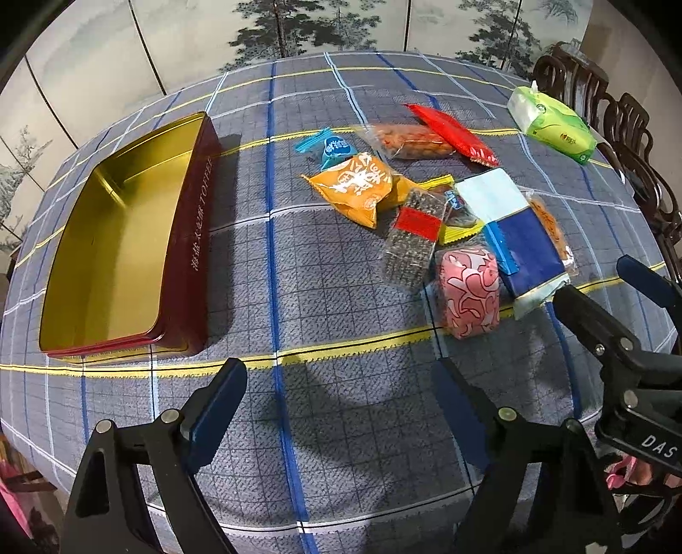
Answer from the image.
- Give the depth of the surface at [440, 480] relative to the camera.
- Approx. 118 mm.
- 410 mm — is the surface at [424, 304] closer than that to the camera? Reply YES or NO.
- YES.
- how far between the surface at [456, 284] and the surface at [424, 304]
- Approx. 35 mm.
